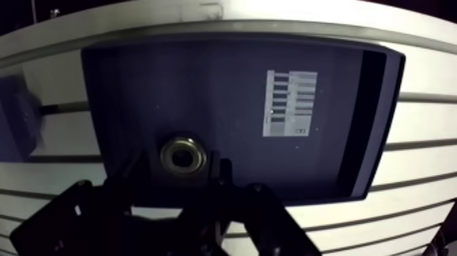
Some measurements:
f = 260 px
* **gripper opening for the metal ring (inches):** 1.3
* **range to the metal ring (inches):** 7.3
